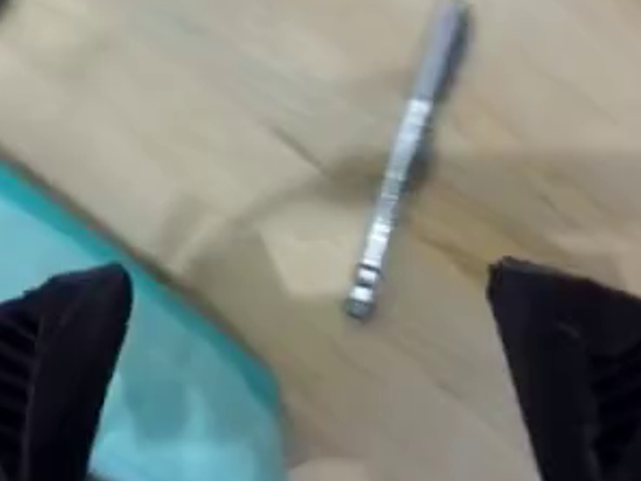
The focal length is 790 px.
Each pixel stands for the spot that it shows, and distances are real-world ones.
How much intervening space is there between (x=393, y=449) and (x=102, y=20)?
0.759ft

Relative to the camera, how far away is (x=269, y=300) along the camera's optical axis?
354mm

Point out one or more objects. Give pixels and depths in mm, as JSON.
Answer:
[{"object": "silver pen", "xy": [408, 157], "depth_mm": 341}]

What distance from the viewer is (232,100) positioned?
13.77 inches

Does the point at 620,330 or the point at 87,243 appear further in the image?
the point at 87,243

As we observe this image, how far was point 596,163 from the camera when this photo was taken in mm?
346

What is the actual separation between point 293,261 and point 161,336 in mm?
74

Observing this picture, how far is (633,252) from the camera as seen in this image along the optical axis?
348mm

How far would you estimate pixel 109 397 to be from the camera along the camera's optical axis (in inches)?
11.09

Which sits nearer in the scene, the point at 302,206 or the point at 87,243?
the point at 87,243

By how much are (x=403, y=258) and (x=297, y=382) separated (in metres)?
0.073

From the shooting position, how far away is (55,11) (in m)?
0.351

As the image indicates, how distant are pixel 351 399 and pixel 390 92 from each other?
0.452 ft

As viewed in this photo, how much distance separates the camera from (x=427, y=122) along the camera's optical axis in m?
0.342

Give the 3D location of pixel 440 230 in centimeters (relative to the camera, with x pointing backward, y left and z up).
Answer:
(-35.0, -5.3, 0.4)

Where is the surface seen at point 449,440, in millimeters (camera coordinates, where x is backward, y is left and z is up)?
(-356, -57, -89)

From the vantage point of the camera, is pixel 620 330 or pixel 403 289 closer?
pixel 620 330

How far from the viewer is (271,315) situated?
1.163 ft
